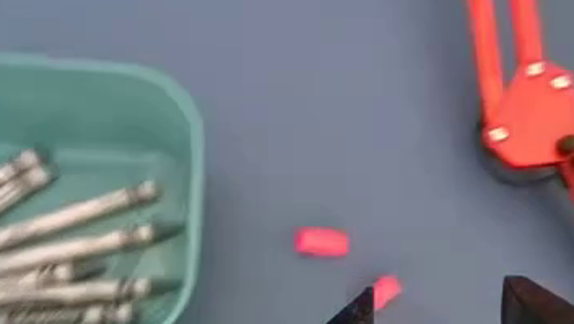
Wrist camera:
What's the z-distance of the green basket at (169, 126) from the camera?
9.1 inches.
What's the distance to the spot at pixel (430, 189) from the camera position?
10.4 inches.
Any idea how far the green basket at (169, 126) is from the spot at pixel (545, 220)?
7.6 inches.
camera to the spot at pixel (545, 220) distance pls
10.3 inches.
Estimate the distance that separates the spot at pixel (408, 129) and the spot at pixel (360, 196).
1.8 inches.
how far between the spot at pixel (31, 176) and the spot at pixel (262, 124)
4.1 inches.
how far away is the spot at pixel (408, 129) from the camera in this shot
10.9 inches.
How far from the camera would you say the spot at pixel (360, 196) is?
10.3 inches.
